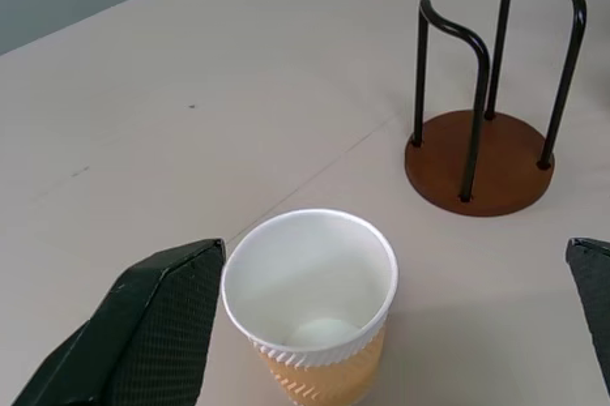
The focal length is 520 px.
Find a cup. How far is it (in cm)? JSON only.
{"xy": [310, 280], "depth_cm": 26.5}
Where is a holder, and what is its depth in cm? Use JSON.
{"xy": [504, 162], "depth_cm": 36.5}
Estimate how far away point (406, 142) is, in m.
0.395
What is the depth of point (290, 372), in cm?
22.1
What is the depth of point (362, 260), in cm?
24.6
